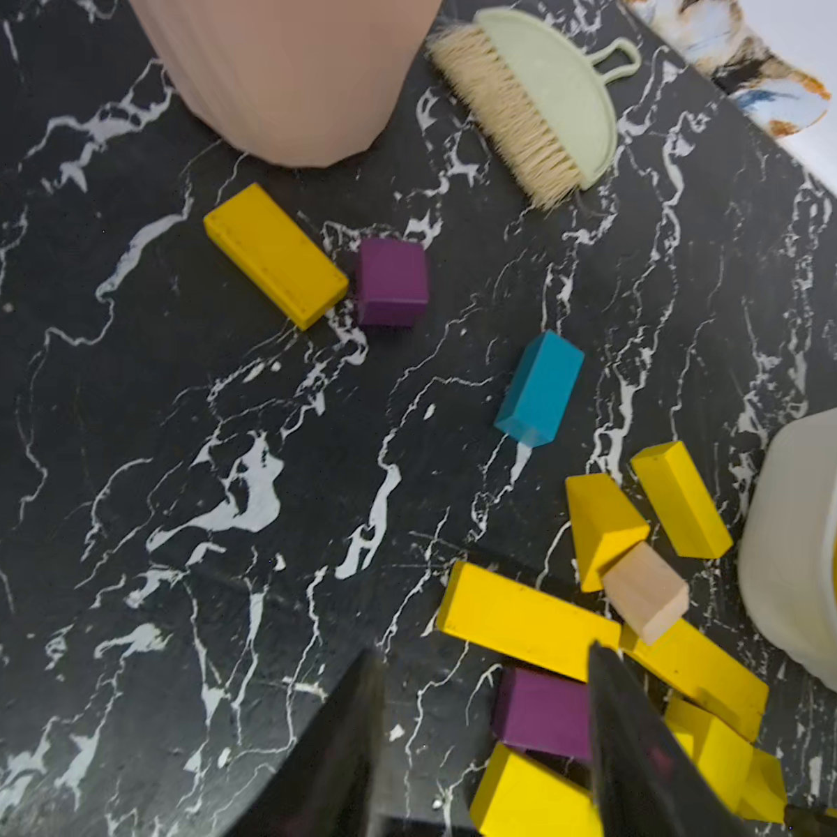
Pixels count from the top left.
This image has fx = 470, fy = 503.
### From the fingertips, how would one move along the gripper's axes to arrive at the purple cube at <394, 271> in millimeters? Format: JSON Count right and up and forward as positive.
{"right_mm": -43, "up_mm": 43, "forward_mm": 156}

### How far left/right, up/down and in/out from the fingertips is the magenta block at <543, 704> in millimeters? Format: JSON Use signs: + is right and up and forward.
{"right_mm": 25, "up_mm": -123, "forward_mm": 72}

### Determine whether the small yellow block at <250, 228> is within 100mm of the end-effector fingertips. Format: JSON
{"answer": false}

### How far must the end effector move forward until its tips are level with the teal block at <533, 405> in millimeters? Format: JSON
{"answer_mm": 144}

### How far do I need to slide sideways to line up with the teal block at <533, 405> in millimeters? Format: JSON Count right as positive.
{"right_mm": 22}

